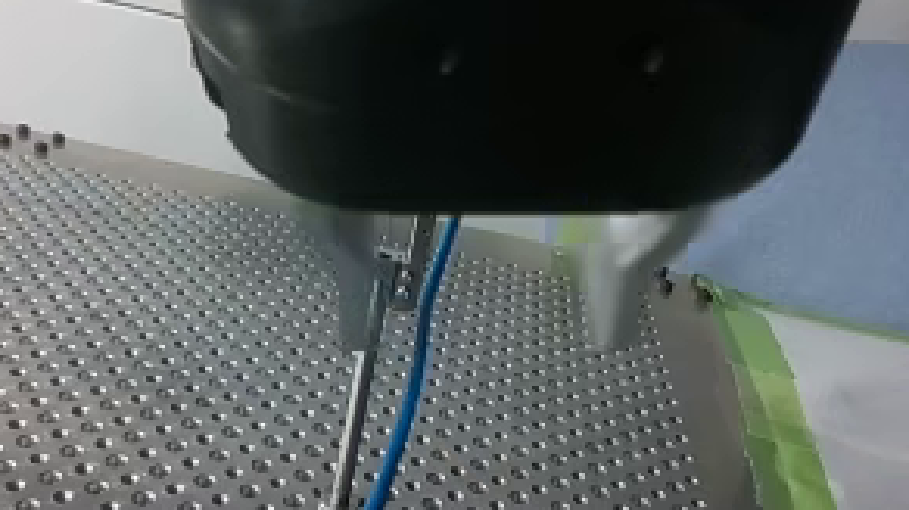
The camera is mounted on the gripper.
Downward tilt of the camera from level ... 21 deg
